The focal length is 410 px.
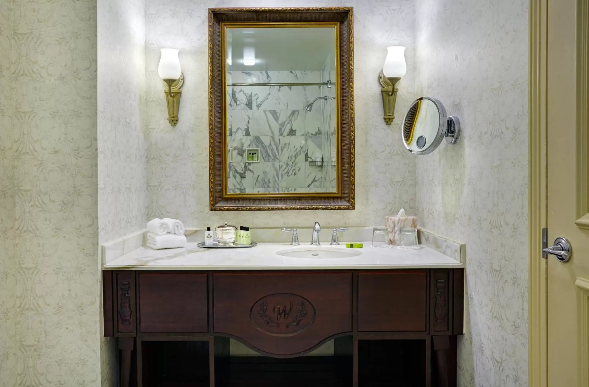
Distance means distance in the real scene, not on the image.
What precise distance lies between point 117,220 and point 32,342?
0.60 m

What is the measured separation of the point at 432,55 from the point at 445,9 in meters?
0.23

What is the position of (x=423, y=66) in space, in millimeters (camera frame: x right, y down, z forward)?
(683, -675, 2158)

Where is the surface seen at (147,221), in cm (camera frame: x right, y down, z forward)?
(-81, 15, 225)

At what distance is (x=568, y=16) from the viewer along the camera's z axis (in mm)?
1068

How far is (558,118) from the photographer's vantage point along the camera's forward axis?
43.6 inches

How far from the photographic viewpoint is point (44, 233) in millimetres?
1693

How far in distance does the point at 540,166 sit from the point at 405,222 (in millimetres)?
993

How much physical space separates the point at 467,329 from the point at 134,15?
218cm

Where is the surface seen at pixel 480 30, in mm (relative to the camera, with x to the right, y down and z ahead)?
(697, -609, 1524)

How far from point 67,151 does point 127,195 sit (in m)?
0.38

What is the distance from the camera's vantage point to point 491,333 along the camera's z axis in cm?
147

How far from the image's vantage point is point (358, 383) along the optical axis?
1822 millimetres

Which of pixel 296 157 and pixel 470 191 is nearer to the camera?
pixel 470 191

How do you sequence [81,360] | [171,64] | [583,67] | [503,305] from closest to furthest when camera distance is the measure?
1. [583,67]
2. [503,305]
3. [81,360]
4. [171,64]

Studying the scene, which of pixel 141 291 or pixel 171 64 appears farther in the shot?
pixel 171 64

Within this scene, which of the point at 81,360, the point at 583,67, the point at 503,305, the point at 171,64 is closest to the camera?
the point at 583,67

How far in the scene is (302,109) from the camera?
2240 mm

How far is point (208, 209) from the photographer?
2.28m

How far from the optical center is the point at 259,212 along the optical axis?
2281 mm

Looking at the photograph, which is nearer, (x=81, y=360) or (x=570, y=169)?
(x=570, y=169)

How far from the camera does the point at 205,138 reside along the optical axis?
7.40ft

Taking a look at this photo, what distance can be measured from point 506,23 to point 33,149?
1853 mm
